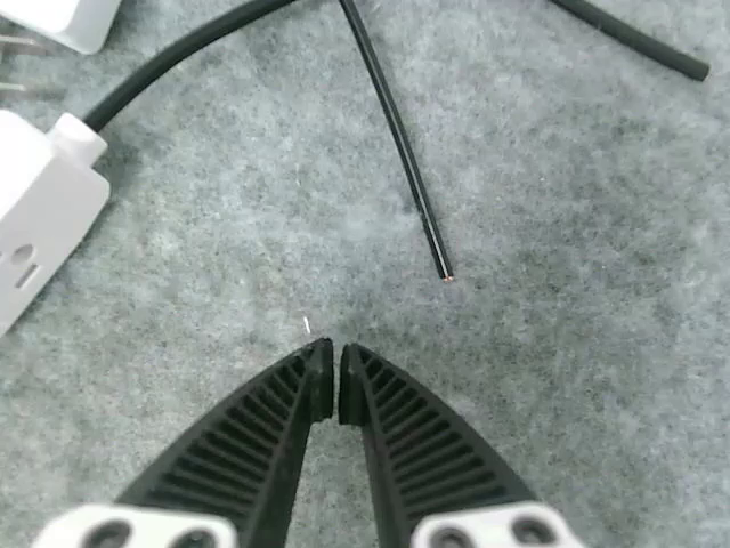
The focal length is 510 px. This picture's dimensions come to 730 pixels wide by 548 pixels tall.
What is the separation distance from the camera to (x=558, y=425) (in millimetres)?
140

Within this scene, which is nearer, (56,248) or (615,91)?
(56,248)

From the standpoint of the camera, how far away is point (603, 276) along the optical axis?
0.478 ft

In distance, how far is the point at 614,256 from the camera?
0.147m

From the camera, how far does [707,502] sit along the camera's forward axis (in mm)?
142

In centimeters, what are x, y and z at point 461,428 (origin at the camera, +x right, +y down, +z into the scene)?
(1.6, 2.9, 9.7)

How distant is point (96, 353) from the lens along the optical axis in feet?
0.434

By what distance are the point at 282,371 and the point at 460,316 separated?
0.172ft

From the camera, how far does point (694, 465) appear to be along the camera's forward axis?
14.3 centimetres

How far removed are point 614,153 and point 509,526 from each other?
0.379 feet

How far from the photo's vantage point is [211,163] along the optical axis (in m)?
0.140

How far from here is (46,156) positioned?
10.9cm

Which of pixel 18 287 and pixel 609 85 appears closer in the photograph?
pixel 18 287

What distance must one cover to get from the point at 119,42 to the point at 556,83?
12.3 cm

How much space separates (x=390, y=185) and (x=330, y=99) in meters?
0.029

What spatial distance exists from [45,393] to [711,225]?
18.7 centimetres

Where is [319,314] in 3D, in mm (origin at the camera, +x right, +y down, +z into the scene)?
(-15, 11, 138)

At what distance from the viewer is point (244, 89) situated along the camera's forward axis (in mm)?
142

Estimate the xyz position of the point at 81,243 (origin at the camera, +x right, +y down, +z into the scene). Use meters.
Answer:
(-0.077, -0.008, 0.135)
